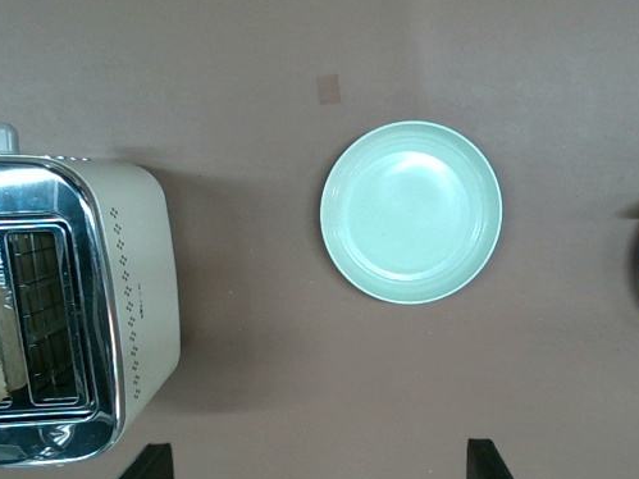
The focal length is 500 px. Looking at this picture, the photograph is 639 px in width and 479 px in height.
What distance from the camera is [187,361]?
1.927 ft

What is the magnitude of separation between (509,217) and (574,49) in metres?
0.196

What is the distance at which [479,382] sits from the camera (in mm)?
586

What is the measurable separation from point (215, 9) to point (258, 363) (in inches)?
15.40

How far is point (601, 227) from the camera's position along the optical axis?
0.561 metres

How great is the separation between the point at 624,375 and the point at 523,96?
0.365 m

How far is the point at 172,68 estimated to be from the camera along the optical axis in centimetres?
54.6

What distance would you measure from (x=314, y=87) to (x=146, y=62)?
0.586ft

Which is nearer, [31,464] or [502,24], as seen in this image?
[31,464]

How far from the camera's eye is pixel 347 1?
53.5 cm

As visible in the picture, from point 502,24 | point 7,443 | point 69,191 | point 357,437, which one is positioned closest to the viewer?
point 69,191

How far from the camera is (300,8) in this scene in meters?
0.537

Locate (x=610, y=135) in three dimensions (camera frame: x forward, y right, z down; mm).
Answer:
(547, 332, -119)

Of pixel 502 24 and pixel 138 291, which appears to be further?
pixel 502 24

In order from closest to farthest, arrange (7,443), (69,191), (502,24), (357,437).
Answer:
(69,191), (7,443), (502,24), (357,437)

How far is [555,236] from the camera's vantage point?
563 mm

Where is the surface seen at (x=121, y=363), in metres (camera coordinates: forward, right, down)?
(0.407, -0.160, 0.100)

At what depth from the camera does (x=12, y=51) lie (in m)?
0.547

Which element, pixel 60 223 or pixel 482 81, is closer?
pixel 60 223

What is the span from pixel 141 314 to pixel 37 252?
96 mm

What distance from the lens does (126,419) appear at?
41.8 centimetres

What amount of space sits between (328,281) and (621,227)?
1.154 feet

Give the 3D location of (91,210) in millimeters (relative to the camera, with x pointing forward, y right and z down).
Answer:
(386, -171, -21)
